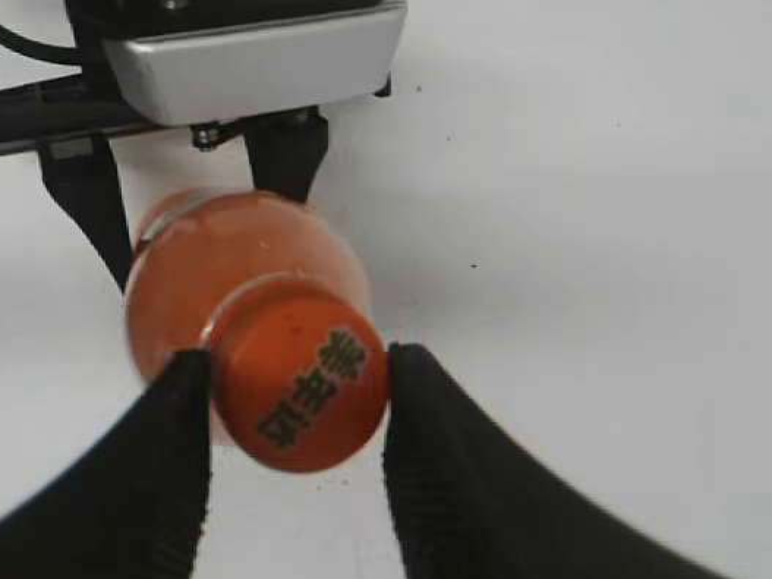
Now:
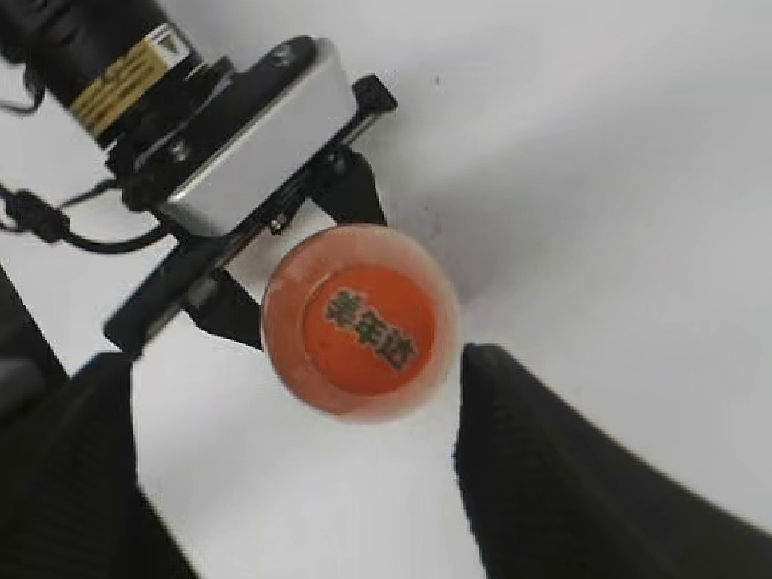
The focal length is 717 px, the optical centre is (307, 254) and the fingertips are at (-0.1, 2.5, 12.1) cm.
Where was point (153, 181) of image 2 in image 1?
[120, 7]
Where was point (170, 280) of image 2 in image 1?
[44, 115]
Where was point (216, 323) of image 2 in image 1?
[68, 193]
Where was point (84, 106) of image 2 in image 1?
out of view
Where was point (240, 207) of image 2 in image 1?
[201, 111]
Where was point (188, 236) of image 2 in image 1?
[106, 88]
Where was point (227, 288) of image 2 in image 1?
[102, 164]
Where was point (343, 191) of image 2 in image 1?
[282, 146]
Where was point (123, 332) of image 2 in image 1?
out of view
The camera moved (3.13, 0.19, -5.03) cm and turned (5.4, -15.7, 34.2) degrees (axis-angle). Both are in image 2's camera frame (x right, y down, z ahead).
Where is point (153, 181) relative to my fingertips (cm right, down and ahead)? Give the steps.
Same point in image 1: (120, 7)
Lens distortion: small
Without the rotation = (120, 7) rotated by (-5.4, 15.7, -34.2) degrees = (233, 169)
Shift in x = 233 - 153 = 80 px
Pixels from centre = 233 - 307 = -74 px
Depth = (focal length * move right - pixels from centre * move ahead) / shift = (717 * 3.13 - (-74) * (-5.03)) / 80 = (2244.21 - 372.22) / 80 = 1871.99 / 80 = 23.4 cm
Right of the camera = (x - centre x) * depth / focal length = (153 - 307) * 23.4 / 717 = -5.0 cm
Down from the camera = (y - centre y) * depth / focal length = (181 - 254) * 23.4 / 717 = -2.4 cm
From the fingertips = (right, down, depth) - fingertips = (-5.0, -2.4, 23.4) - (-0.1, 2.5, 12.1) = (-4.9, -4.9, 11.3) cm
Between the fingers? no
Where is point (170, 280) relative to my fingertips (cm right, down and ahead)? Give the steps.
Same point in image 1: (44, 115)
Lens distortion: small
Without the rotation = (44, 115) rotated by (-5.4, 15.7, -34.2) degrees = (231, 292)
Shift in x = 231 - 170 = 61 px
Pixels from centre = 231 - 307 = -76 px
Depth = (focal length * move right - pixels from centre * move ahead) / shift = (717 * 3.13 - (-76) * (-5.03)) / 61 = (2244.21 - 382.28) / 61 = 1861.93 / 61 = 30.5 cm
Right of the camera = (x - centre x) * depth / focal length = (170 - 307) * 30.5 / 717 = -5.8 cm
Down from the camera = (y - centre y) * depth / focal length = (280 - 254) * 30.5 / 717 = 1.1 cm
From the fingertips = (right, down, depth) - fingertips = (-5.8, 1.1, 30.5) - (-0.1, 2.5, 12.1) = (-5.7, -1.4, 18.4) cm
Between the fingers? no
